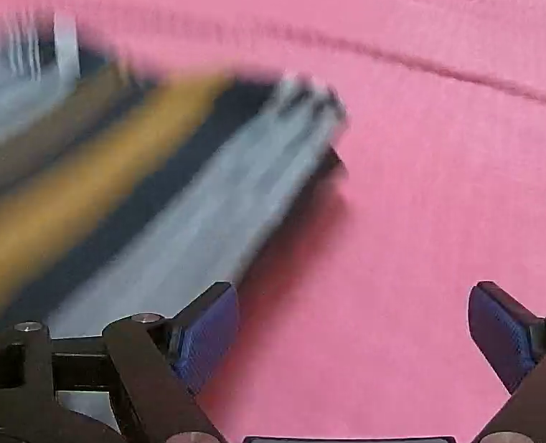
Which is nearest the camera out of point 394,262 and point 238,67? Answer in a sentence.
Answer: That's point 394,262.
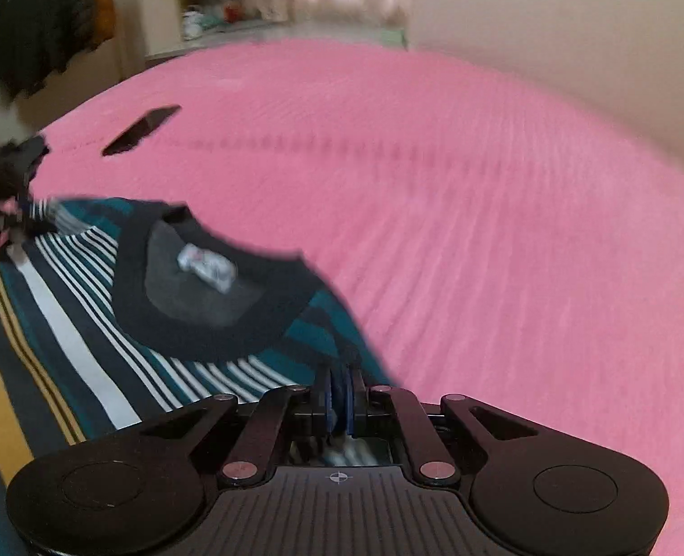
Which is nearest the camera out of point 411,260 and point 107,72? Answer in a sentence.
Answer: That's point 411,260.
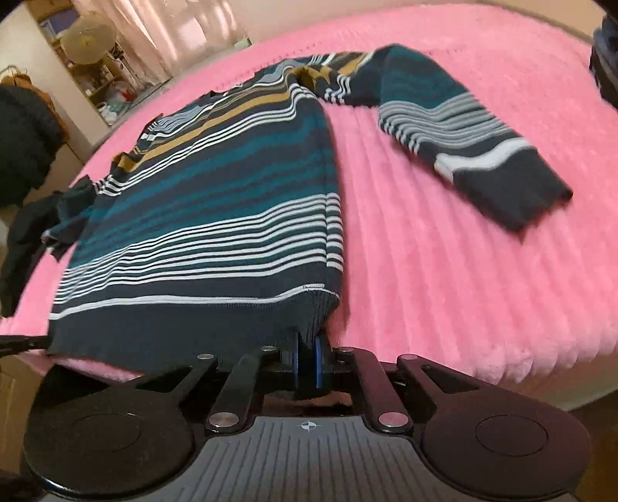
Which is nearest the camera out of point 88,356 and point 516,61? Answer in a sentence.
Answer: That's point 88,356.
